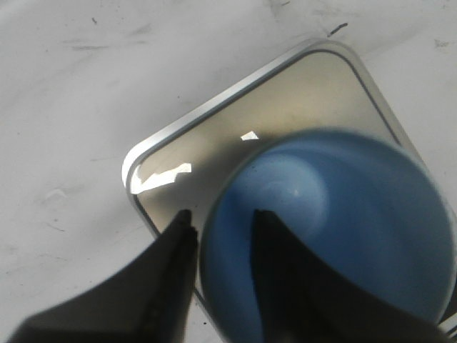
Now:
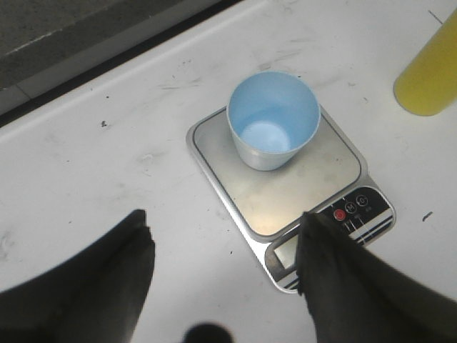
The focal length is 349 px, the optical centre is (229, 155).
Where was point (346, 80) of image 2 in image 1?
[433, 34]
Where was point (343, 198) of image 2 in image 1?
hidden
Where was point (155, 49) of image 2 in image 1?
out of view
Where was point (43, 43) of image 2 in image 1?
out of view
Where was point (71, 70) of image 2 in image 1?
out of view
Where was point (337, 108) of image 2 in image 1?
[410, 94]
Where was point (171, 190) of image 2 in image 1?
[103, 256]
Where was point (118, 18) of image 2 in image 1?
out of view
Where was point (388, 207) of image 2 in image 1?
out of view
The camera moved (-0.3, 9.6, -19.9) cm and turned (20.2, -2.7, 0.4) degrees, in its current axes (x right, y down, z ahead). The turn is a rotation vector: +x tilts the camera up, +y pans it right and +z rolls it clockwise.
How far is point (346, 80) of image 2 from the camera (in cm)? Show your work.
Match in image 1: (433, 34)
Lens distortion: small
Without the rotation = (433, 34) rotated by (-20.2, 2.7, -0.4) degrees = (443, 159)
Disparity in x = 443 - 346 = 97 px
Pixels from centre = 443 - 229 = 214 px
Depth = (focal length × move right - pixels from centre × move ahead) / disparity = (349 × (-0.3) - 214 × (-19.9)) / 97 = (-104.7 - (-4258.6)) / 97 = 4153.9 / 97 = 42.8 cm
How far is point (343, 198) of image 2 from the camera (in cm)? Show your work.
Match in image 1: hidden, so can't triangulate
Estimated depth ≈ 35.8 cm
